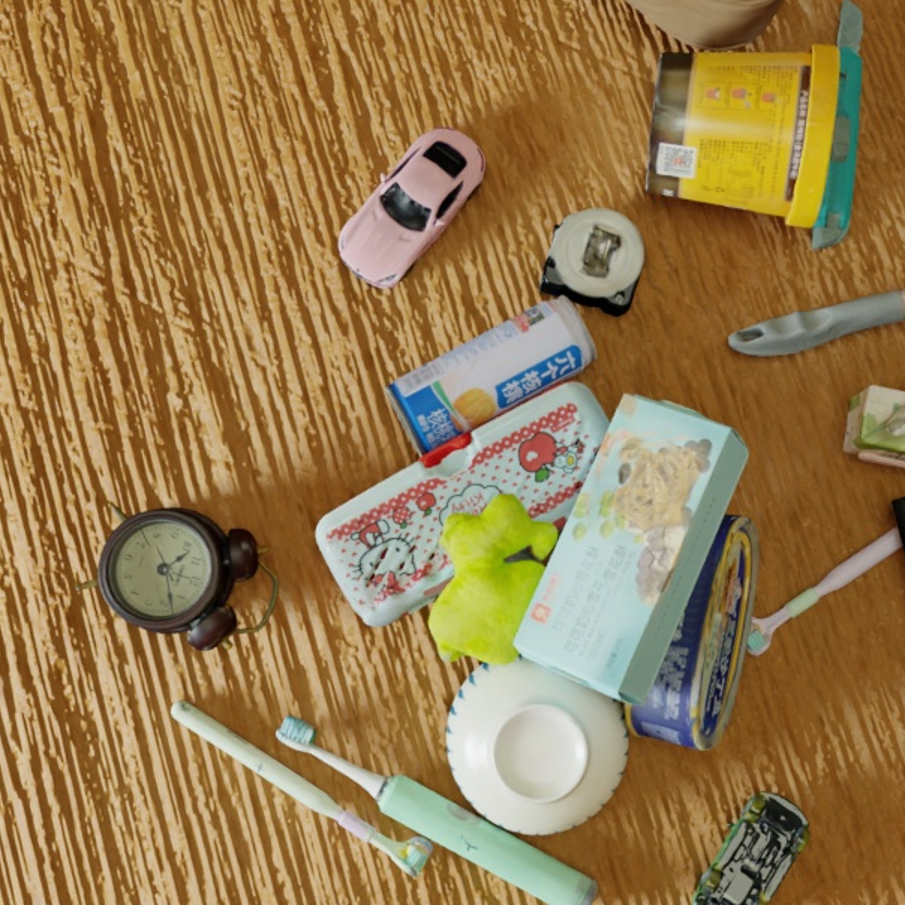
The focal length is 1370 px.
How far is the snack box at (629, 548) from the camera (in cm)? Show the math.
Edge pixels: (694, 411), (576, 682)
Actual span ≈ 17.8 cm
Apparent span = √((694 − 576)² + (682 − 411)²) = 296 px
Depth = focal length × actual span ÷ apparent span = 1370 × 17.8 ÷ 296 = 82.4 cm
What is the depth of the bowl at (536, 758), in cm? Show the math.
Edge pixels: (445, 748), (628, 748)
Actual span ≈ 11.3 cm
Apparent span = 628 − 445 = 183 px
Depth = focal length × actual span ÷ apparent span = 1370 × 11.3 ÷ 183 = 84.6 cm
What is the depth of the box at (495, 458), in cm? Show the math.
Edge pixels: (334, 580), (607, 421)
Actual span ≈ 20.2 cm
Apparent span = √((607 − 334)² + (580 − 421)²) = 316 px
Depth = focal length × actual span ÷ apparent span = 1370 × 20.2 ÷ 316 = 87.6 cm
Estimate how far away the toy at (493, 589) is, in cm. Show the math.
Edge pixels: (508, 493), (451, 661)
Actual span ≈ 10.9 cm
Apparent span = √((508 − 451)² + (661 − 493)²) = 177 px
Depth = focal length × actual span ÷ apparent span = 1370 × 10.9 ÷ 177 = 84.4 cm
